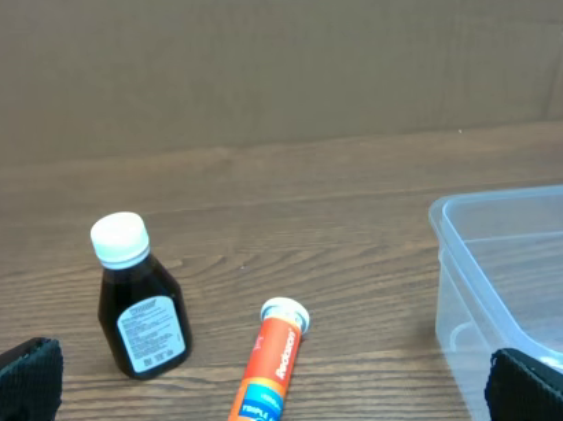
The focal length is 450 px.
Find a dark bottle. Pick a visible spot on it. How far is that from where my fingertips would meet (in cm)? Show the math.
Where the fingertips would meet: at (269, 365), depth ≈ 9.5 cm
Dark bottle: at (142, 309), depth ≈ 26.7 cm
Forward = object depth - fingertip depth = 26.7 - 9.5 = 17.2 cm
Right of the fingertips ≈ -7.8 cm
Down from the fingertips ≈ 2.7 cm
Total distance = √(forward² + right² + down²) = √(17.2² + (-7.8)² + 2.7²) = 19.1 cm
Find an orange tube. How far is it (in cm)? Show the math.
Position in the image: (258, 406)
Edges: (244, 372), (287, 386)
Size in the image = √((287 - 244)² + (386 - 372)²) = 45 px
Actual size ≈ 2.6 cm
Depth = focal length · actual size / size in the image = 450 · 2.6 / 45 = 26.0 cm
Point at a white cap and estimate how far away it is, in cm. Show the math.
Position in the image: (121, 240)
Edges: (111, 214), (129, 266)
Size in the image = √((129 - 111)² + (266 - 214)²) = 55 px
Actual size ≈ 3.3 cm
Depth = focal length · actual size / size in the image = 450 · 3.3 / 55 = 27.0 cm
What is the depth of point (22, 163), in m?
0.624
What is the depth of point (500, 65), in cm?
56.5
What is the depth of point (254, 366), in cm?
26.4
